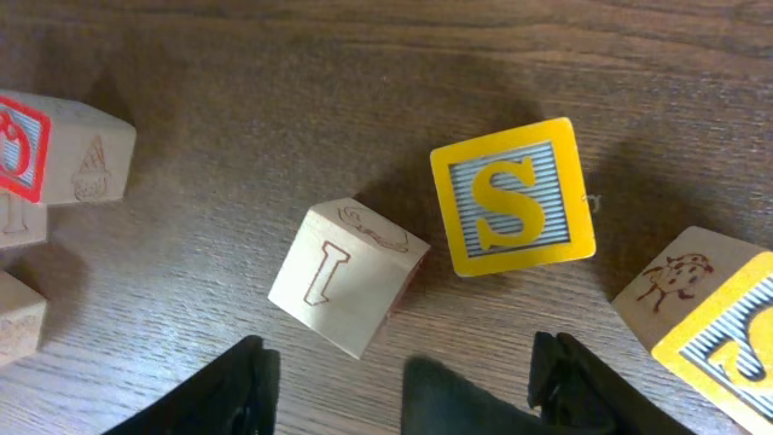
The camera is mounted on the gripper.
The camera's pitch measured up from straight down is 17 degrees.
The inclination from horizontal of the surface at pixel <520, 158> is 1 degree.
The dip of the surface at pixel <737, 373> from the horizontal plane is 2 degrees.
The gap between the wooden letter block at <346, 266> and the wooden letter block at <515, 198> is 0.9 centimeters.
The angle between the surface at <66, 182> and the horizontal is 90 degrees.
